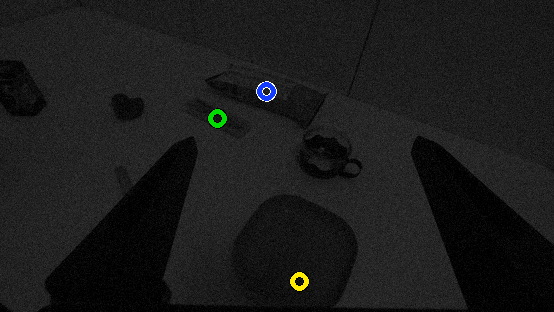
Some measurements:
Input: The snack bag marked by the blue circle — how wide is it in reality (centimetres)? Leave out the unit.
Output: 6.8
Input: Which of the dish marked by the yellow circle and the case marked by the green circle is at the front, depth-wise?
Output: dish
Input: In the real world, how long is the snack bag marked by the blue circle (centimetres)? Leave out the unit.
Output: 20.5
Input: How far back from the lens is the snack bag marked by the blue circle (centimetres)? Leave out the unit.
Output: 51.1
